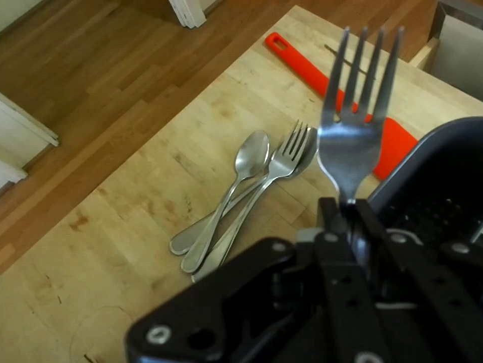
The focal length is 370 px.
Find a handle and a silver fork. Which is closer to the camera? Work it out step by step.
Handle: at (227, 237), depth ~ 37.2 cm
Silver fork: at (350, 136), depth ~ 16.9 cm
Depths: 16.9 < 37.2
Closer: silver fork
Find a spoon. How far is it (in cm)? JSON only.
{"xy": [252, 157], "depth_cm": 39.8}
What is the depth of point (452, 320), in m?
0.08
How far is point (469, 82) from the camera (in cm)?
56.3
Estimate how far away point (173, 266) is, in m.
0.37
